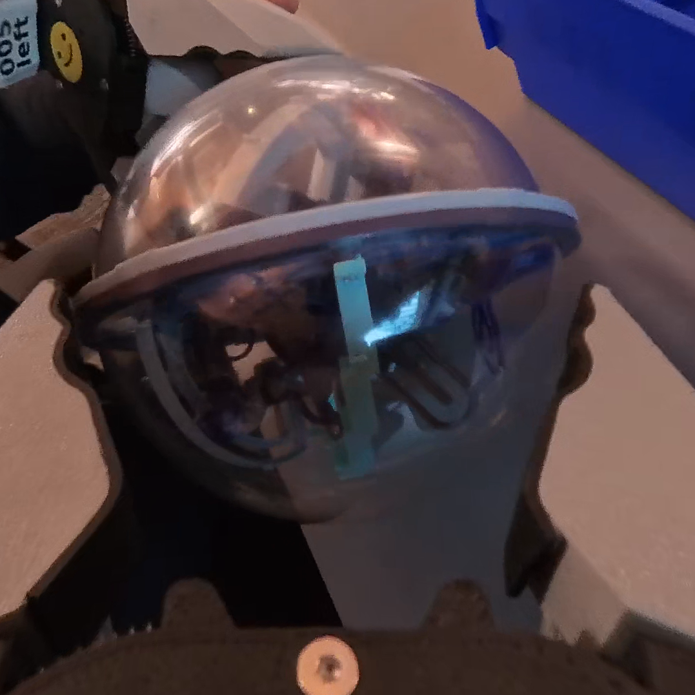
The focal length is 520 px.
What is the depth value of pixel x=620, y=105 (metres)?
0.217 m
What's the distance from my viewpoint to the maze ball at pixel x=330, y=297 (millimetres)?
116 mm
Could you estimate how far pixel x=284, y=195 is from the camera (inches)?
4.8 in
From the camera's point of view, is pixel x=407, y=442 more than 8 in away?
no
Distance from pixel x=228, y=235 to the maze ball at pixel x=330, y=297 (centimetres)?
2.6 cm
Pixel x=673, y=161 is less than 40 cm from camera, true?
yes
